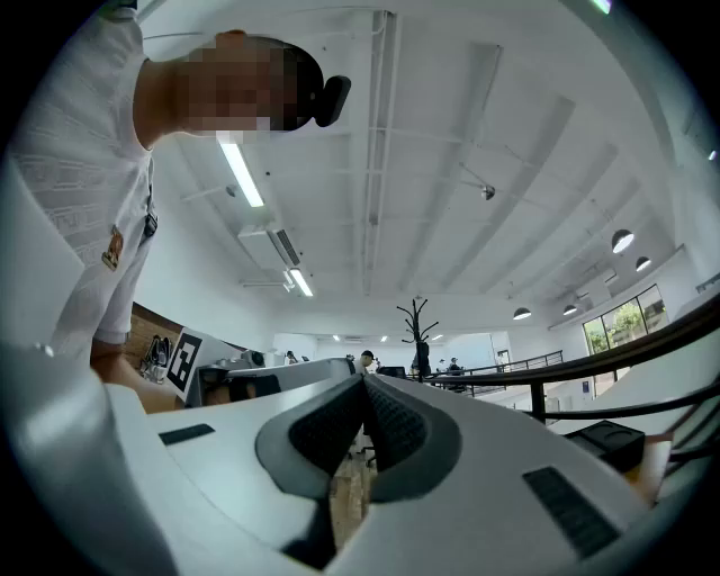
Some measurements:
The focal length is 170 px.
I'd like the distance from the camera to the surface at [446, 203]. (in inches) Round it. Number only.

109

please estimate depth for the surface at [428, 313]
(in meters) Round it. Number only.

5.53

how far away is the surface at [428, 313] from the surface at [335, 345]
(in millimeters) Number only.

3447

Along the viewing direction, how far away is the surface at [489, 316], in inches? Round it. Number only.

215

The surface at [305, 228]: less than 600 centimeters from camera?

yes

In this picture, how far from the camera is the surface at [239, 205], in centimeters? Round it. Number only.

254

